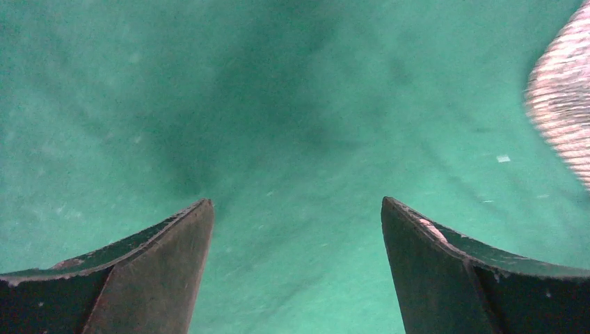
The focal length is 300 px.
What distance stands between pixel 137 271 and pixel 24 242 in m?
0.105

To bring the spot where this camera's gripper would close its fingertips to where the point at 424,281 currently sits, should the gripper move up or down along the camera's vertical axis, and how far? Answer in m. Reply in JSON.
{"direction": "down", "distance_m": 0.018}

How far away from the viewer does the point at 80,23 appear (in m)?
0.117

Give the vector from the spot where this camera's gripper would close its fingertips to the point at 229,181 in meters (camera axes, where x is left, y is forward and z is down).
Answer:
(0.035, 0.010, -0.012)

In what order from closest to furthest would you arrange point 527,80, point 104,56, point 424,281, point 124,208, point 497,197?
point 424,281
point 104,56
point 124,208
point 527,80
point 497,197

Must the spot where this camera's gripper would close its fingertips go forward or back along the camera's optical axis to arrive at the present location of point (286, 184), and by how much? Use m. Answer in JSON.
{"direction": "forward", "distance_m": 0.020}

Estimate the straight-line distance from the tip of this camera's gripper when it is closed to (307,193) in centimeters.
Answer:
2.7

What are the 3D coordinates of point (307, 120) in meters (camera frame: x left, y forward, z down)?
(-0.004, 0.159, -0.025)

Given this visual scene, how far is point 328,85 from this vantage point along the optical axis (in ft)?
0.510

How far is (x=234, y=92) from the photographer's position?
14.4 centimetres

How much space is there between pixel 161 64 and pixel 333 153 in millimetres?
97

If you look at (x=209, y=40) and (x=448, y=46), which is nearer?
(x=209, y=40)

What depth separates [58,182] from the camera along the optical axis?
0.135 meters

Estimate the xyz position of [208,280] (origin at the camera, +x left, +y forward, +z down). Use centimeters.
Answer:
(5.4, 17.7, 6.7)

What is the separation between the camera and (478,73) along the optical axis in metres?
0.180

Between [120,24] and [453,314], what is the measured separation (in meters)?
0.155

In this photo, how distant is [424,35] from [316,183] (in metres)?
0.100

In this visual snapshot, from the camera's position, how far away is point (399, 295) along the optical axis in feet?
0.404

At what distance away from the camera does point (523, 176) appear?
0.226 metres

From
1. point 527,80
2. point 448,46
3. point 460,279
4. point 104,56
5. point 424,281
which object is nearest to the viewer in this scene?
point 460,279

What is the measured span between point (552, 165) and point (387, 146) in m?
0.154

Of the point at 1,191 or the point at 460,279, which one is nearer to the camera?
the point at 460,279

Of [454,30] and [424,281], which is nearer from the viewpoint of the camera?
[424,281]

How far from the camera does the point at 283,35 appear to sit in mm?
140

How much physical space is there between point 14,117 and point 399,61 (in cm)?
17.9

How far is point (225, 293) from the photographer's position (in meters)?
0.184

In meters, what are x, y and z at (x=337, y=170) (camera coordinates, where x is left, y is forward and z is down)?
(-0.022, 0.175, 0.001)
